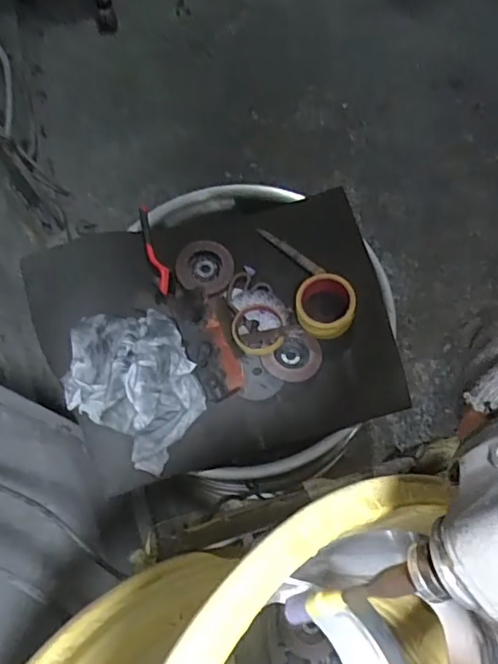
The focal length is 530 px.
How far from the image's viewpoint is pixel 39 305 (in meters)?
0.91

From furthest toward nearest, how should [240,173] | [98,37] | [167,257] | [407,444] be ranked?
1. [98,37]
2. [240,173]
3. [407,444]
4. [167,257]

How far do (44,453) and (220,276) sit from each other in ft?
1.23

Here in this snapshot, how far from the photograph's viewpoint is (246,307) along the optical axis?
84.4 cm

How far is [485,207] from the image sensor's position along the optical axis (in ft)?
4.29

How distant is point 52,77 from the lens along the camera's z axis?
147.6 cm

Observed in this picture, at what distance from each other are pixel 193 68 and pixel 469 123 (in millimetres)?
728

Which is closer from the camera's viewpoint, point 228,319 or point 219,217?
point 228,319

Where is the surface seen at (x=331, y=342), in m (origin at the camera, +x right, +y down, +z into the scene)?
(0.127, 0.017, 0.810)

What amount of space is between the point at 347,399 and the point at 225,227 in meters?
0.35

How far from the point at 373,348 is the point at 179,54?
1084 mm

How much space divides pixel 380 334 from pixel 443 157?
745 millimetres

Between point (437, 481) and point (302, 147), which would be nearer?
point (437, 481)

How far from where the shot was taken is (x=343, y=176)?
1371 millimetres

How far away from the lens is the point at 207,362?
785 mm

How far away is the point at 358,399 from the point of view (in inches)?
30.94

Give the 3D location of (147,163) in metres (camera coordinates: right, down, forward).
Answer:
(-0.254, -0.418, 1.403)

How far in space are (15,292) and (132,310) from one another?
299 mm

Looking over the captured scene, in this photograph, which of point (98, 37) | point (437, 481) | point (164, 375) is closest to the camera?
point (437, 481)

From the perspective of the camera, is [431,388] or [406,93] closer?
[431,388]

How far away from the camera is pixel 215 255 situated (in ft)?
2.88

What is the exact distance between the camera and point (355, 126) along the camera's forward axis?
4.533 feet

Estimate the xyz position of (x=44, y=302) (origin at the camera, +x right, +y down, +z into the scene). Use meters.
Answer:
(-0.336, -0.047, 0.908)
